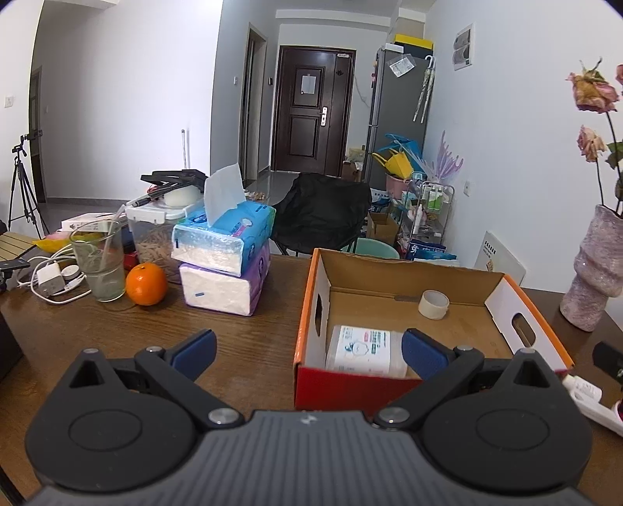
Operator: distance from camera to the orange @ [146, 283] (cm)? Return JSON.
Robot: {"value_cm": 35.3}
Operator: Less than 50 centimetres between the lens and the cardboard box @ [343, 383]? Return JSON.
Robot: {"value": true}
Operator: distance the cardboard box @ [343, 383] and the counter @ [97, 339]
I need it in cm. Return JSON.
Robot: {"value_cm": 31.4}
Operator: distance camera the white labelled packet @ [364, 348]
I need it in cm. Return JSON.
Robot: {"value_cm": 28.8}
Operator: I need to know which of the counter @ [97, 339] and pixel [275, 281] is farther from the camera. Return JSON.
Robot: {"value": "pixel [275, 281]"}
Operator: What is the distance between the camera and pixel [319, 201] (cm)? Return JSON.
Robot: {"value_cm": 165.7}
